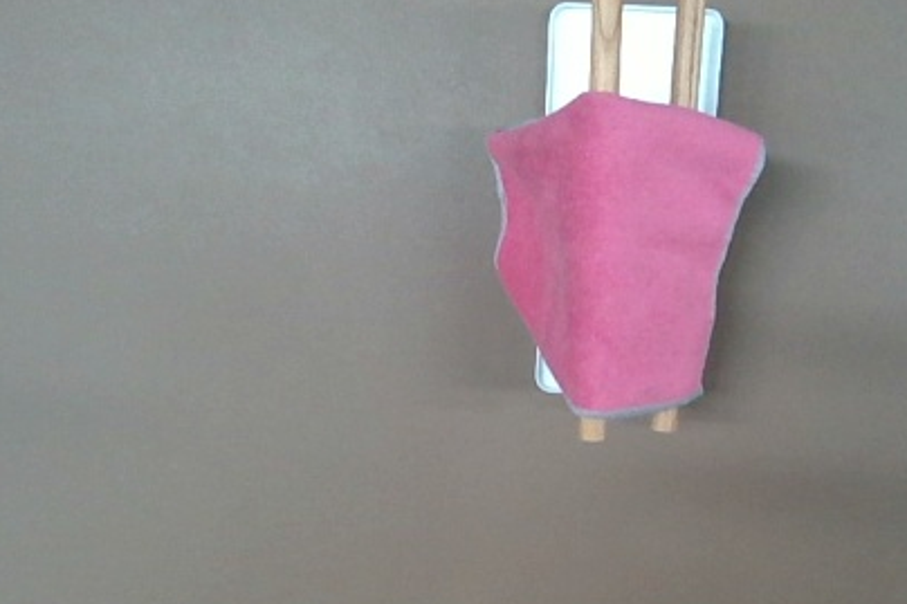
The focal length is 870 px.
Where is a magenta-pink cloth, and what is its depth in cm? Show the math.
Pixel: (625, 189)
Endpoints: (574, 410), (636, 102)
Apparent size = sqrt((636 - 574)^2 + (410 - 102)^2) = 314 px
Physical size: about 15.7 cm
Distance from the camera = focal length * physical size / apparent size = 870 * 15.7 / 314 = 43.5 cm
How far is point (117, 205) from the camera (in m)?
0.564
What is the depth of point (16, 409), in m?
0.598
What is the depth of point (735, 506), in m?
0.600
